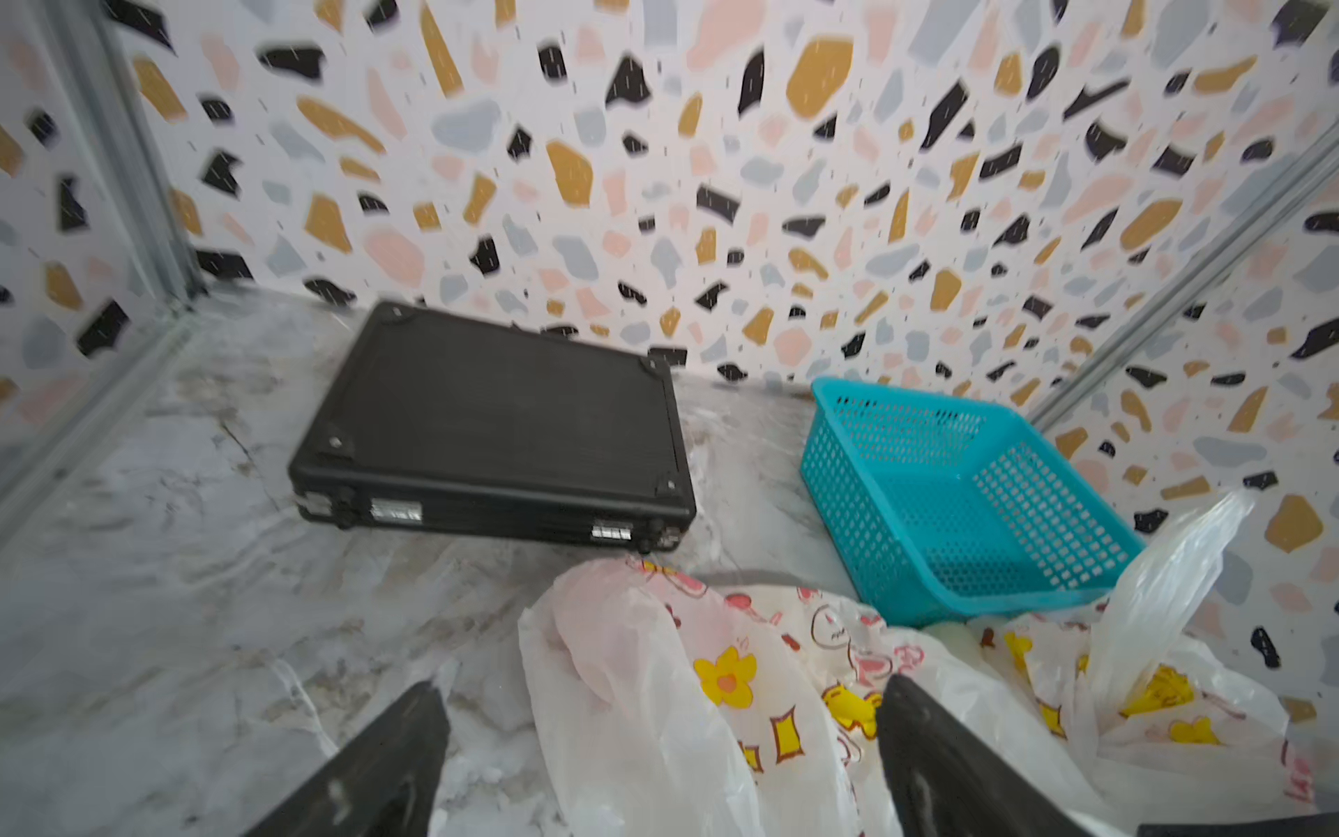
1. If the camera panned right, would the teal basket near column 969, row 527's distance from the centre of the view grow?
no
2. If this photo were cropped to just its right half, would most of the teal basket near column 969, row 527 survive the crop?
yes
